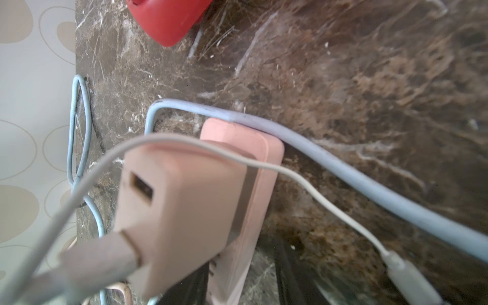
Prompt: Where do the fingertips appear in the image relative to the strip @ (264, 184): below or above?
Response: below

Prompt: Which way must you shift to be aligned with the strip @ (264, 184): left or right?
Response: right

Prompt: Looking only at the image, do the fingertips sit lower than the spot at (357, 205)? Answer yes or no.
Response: yes

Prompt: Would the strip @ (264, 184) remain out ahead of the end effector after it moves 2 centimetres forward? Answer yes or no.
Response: no

